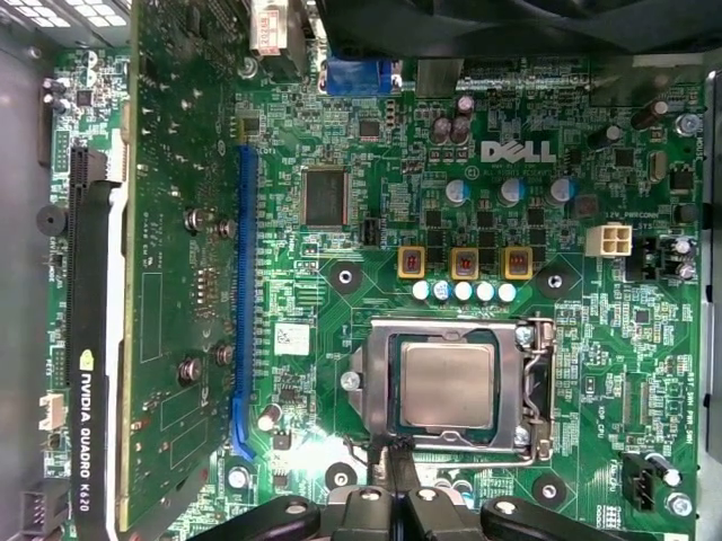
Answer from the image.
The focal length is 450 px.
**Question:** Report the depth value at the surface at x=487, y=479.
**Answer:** around 16.1 centimetres

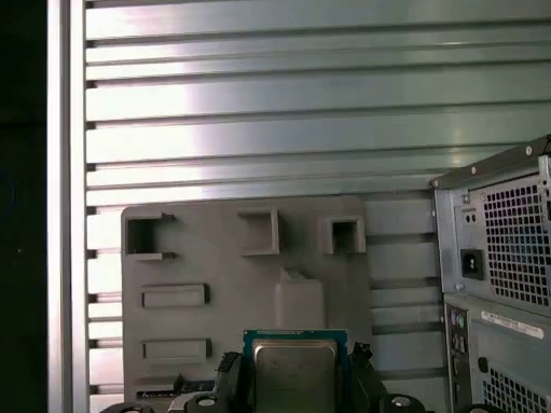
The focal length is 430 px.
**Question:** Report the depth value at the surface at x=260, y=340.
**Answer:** around 15.2 centimetres

